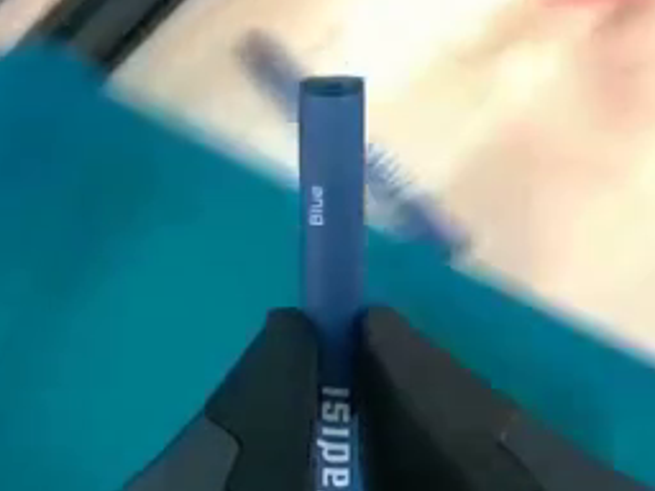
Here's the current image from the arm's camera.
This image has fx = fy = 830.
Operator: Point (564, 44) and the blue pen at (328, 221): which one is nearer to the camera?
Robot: Should be the blue pen at (328, 221).
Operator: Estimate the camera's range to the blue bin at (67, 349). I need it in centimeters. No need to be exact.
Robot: It's about 24 cm away.
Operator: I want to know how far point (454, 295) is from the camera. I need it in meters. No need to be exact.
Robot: That's 0.22 m.
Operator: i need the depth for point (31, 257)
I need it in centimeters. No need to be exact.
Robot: About 24 cm from the camera.
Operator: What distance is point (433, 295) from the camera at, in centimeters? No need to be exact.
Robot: It's roughly 22 cm from the lens.
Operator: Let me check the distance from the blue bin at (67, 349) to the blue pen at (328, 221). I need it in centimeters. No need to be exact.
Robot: Approximately 17 cm.
